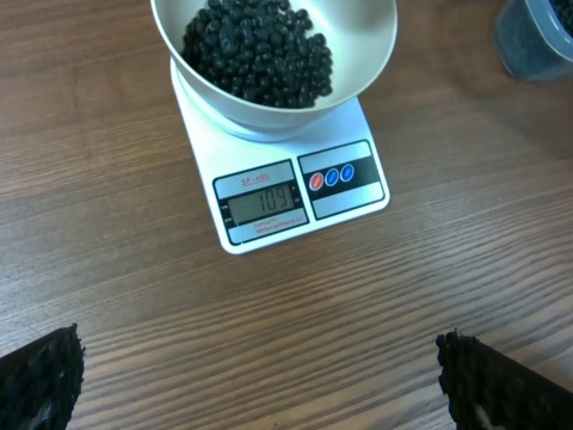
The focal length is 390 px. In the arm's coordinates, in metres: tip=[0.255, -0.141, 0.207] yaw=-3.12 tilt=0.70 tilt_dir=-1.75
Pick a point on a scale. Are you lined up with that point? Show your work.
Scale: at (295, 179)
Where the gripper would land, going straight down: (224, 320)
Gap right in the picture ≈ 0.053 m
Gap up in the picture ≈ 0.112 m
Picture right, in the arm's axes = (cos(yaw), sin(yaw)) = (cos(-3.12), sin(-3.12)) = (-1.000, -0.022)
Picture up, in the arm's axes = (-sin(yaw), cos(yaw)) = (0.022, -1.000)
Move = gap right × picture right + gap up × picture up = 0.053 × (-1.000, -0.022) + 0.112 × (0.022, -1.000) = (-0.051, -0.113) m
New position = tip + move = (0.255, -0.141) + (-0.051, -0.113) = (0.204, -0.254) m
Length of the move = √((-0.051)² + (-0.113)²) = 0.124 m
Lined up (within 0.02 m)? 0.124 ≥ 0.02, so no
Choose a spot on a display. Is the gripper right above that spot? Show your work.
Display: at (267, 202)
Where the gripper would land, going straight down: (224, 320)
Gap right in the picture ≈ 0.031 m
Gap up in the picture ≈ 0.092 m
Picture right, in the arm's axes = (cos(yaw), sin(yaw)) = (cos(-3.12), sin(-3.12)) = (-1.000, -0.022)
Picture up, in the arm's axes = (-sin(yaw), cos(yaw)) = (0.022, -1.000)
Move = gap right × picture right + gap up × picture up = 0.031 × (-1.000, -0.022) + 0.092 × (0.022, -1.000) = (-0.029, -0.093) m
New position = tip + move = (0.255, -0.141) + (-0.029, -0.093) = (0.226, -0.234) m
Length of the move = √((-0.029)² + (-0.093)²) = 0.097 m
Lined up (within 0.02 m)? 0.097 ≥ 0.02, so no
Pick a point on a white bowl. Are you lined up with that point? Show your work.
White bowl: at (356, 23)
Where the gripper would land, going straight down: (224, 320)
Gap right in the picture ≈ 0.094 m
Gap up in the picture ≈ 0.230 m
Picture right, in the arm's axes = (cos(yaw), sin(yaw)) = (cos(-3.12), sin(-3.12)) = (-1.000, -0.022)
Picture up, in the arm's axes = (-sin(yaw), cos(yaw)) = (0.022, -1.000)
Move = gap right × picture right + gap up × picture up = 0.094 × (-1.000, -0.022) + 0.230 × (0.022, -1.000) = (-0.089, -0.232) m
New position = tip + move = (0.255, -0.141) + (-0.089, -0.232) = (0.166, -0.373) m
Length of the move = √((-0.089)² + (-0.232)²) = 0.248 m
Lined up (within 0.02 m)? 0.248 ≥ 0.02, so no
